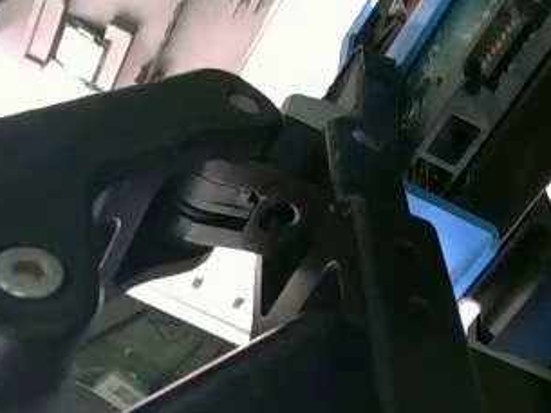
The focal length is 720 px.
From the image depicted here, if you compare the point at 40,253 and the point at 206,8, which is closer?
the point at 40,253

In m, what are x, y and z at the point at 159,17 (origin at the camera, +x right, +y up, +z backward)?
(-0.077, 0.129, -0.498)

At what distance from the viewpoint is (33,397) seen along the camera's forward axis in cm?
7.5

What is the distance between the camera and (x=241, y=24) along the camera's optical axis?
0.492 m

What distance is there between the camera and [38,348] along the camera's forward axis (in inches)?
2.82

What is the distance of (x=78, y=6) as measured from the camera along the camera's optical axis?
19.81 inches

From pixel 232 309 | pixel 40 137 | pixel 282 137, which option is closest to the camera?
pixel 40 137

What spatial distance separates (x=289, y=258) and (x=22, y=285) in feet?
0.164

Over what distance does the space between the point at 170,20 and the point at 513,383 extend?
444 mm

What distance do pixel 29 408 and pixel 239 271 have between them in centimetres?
55.7

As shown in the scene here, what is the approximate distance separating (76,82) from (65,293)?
48.5 centimetres

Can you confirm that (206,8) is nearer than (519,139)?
No

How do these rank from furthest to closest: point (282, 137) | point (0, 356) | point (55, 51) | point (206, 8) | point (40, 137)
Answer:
point (55, 51) → point (206, 8) → point (282, 137) → point (40, 137) → point (0, 356)

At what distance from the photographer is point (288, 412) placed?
0.248 ft

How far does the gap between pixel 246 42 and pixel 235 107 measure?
1.298 ft

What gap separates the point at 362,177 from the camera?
108 mm

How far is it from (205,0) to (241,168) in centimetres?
39.4

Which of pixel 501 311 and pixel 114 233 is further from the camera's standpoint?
pixel 501 311

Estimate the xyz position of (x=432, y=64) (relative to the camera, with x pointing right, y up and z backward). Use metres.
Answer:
(0.031, 0.028, -0.138)

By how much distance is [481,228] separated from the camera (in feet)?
0.409

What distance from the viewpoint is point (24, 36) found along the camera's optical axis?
52.1 cm

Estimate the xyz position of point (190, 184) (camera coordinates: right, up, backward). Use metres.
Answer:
(-0.013, 0.003, -0.113)

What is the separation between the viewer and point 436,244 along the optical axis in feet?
0.313
